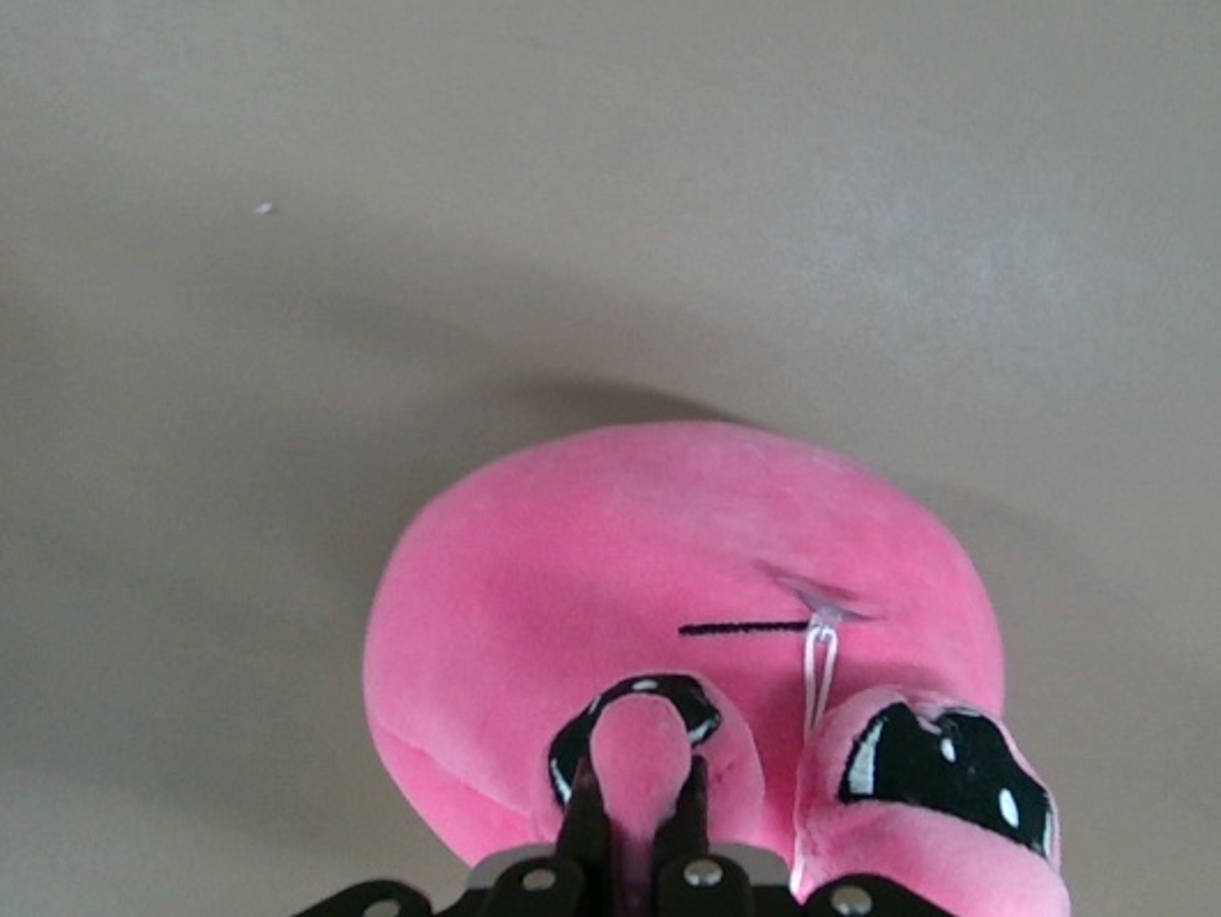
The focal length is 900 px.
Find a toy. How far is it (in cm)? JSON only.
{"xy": [627, 597], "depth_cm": 26.8}
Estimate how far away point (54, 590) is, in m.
0.406
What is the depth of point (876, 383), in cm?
37.2
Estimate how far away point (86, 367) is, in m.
0.383
